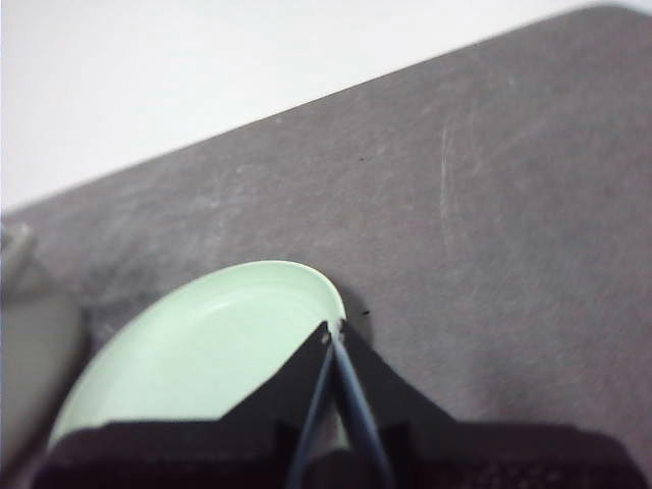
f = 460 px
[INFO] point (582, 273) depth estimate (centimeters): 27.2
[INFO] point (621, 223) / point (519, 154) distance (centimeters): 12.8
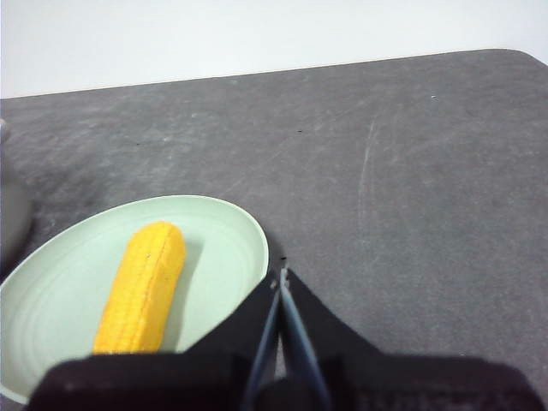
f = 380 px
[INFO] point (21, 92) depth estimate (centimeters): 82.1
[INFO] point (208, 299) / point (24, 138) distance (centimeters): 51.5
